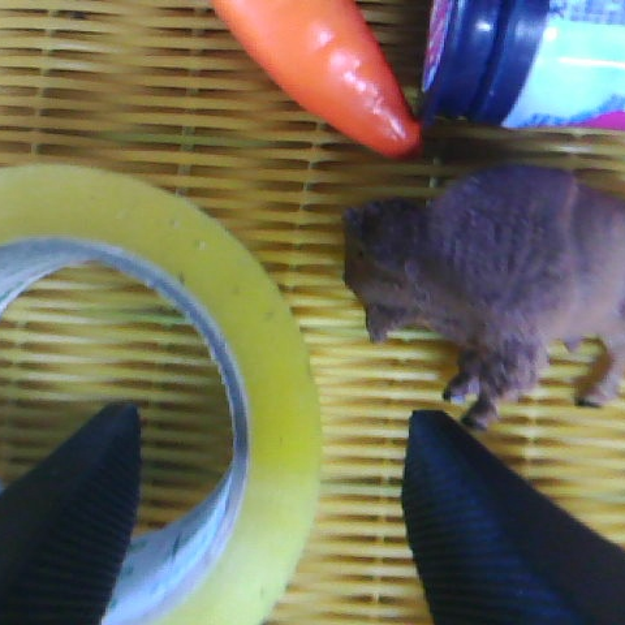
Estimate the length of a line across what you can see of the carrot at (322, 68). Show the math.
Real span ≈ 2.4 cm
Edges: (293, 96), (368, 26)
Apparent span = √((368 - 293)² + (96 - 26)²) = 103 px
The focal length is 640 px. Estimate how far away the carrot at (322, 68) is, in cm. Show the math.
Distance = focal length × real span / apparent span = 640 × 2.4 / 103 = 14.9 cm
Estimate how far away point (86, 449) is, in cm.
9.3
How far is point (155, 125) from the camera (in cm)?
17.6
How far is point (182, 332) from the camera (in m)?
0.180
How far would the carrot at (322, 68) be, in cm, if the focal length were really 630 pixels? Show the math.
Distance = focal length × real span / apparent span = 630 × 2.4 / 103 = 14.7 cm
